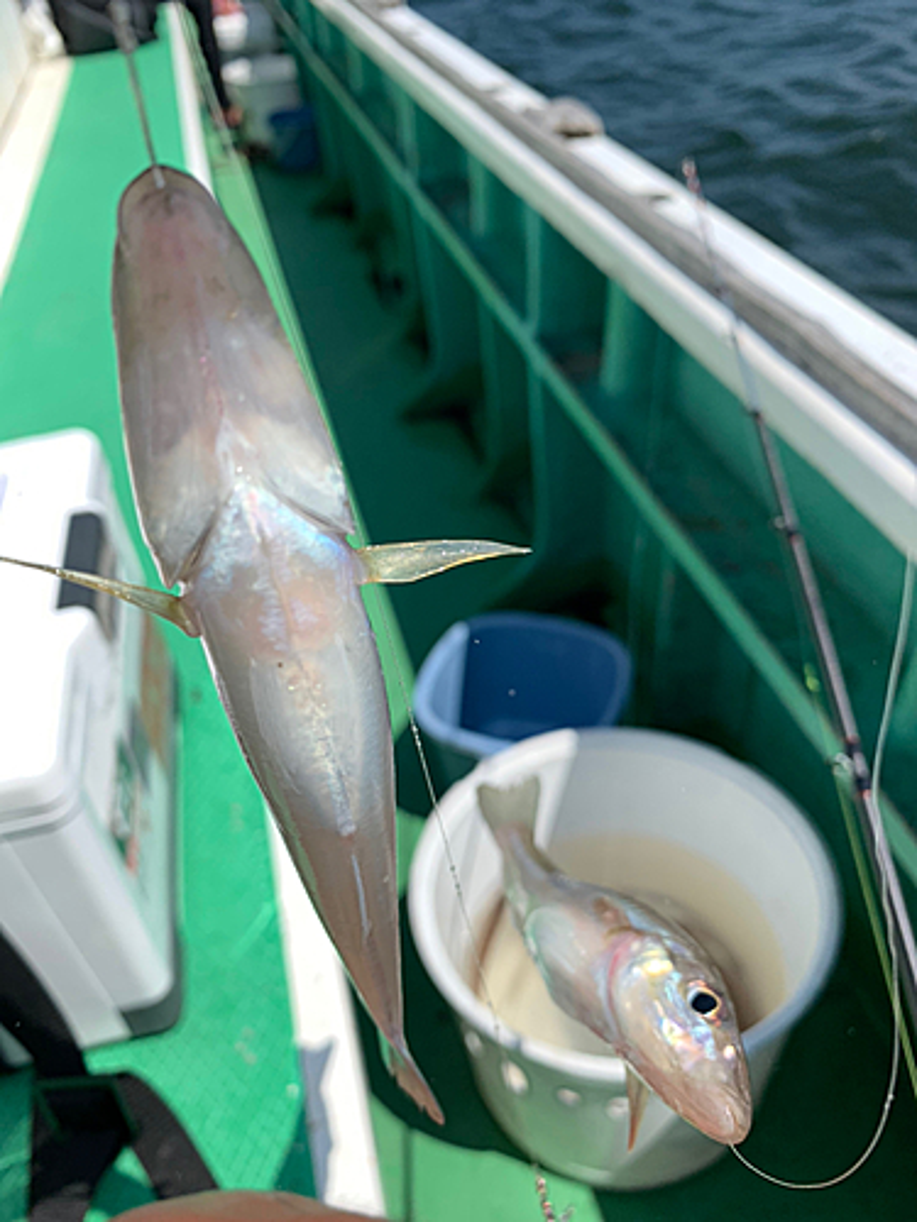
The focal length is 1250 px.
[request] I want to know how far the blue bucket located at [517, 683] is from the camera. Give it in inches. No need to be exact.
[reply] 43 inches.
